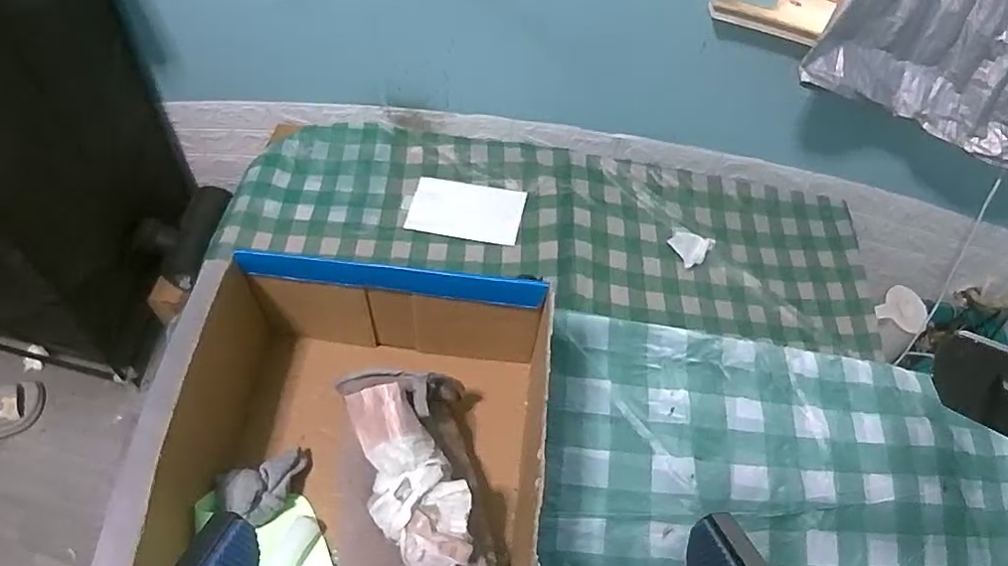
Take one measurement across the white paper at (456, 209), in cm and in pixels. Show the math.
True span ≈ 19.2 cm
Opposite edges: (411, 202), (520, 219)
Apparent span = √((520 - 411)² + (219 - 202)²) = 110 px
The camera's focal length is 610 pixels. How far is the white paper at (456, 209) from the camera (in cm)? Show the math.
Depth = focal length · true span / apparent span = 610 · 19.2 / 110 = 106.5 cm
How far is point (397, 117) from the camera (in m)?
1.08
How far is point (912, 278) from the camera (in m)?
1.18
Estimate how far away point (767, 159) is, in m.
1.01
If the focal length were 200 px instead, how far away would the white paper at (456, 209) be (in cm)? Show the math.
Depth = focal length · true span / apparent span = 200 · 19.2 / 110 = 34.9 cm
